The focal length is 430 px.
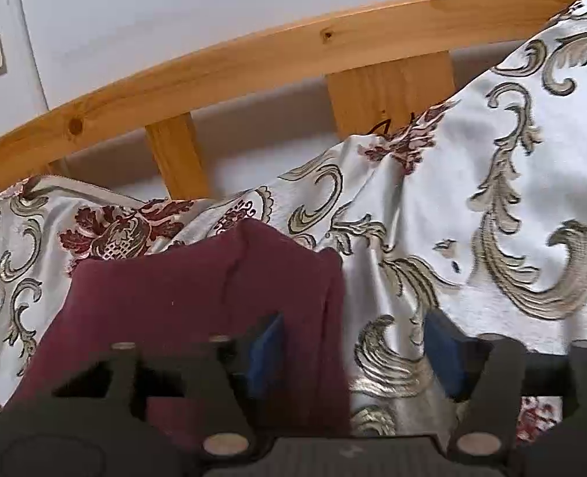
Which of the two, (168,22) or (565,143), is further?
(168,22)

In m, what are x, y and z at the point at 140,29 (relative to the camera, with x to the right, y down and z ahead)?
(-0.184, -0.236, 0.436)

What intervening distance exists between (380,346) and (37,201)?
0.420 m

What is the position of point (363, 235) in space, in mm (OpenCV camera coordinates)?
(43, -2, 267)

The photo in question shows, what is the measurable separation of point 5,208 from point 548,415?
535 millimetres

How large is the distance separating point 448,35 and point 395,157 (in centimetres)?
14.2

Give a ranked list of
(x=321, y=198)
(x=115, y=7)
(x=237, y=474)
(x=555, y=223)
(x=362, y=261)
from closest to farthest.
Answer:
(x=237, y=474), (x=555, y=223), (x=362, y=261), (x=321, y=198), (x=115, y=7)

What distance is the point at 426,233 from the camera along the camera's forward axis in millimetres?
250

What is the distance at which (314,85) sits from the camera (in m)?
0.400

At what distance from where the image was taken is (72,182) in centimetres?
45.9

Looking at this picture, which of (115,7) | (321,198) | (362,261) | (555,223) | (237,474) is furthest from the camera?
(115,7)

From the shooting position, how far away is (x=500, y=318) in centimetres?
19.5

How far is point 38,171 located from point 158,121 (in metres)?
0.183

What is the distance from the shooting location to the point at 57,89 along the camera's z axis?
47.8cm

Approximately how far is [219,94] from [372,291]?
10.29 inches

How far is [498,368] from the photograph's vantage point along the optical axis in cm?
7.4

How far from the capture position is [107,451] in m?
0.058

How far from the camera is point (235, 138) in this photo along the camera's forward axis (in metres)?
0.439

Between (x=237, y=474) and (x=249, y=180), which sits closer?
(x=237, y=474)

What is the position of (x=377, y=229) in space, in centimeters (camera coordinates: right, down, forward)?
(5.2, -0.5, 26.7)

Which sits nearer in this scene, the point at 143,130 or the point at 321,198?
the point at 321,198

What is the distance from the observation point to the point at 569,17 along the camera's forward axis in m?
0.244

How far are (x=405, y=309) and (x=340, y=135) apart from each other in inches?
9.13
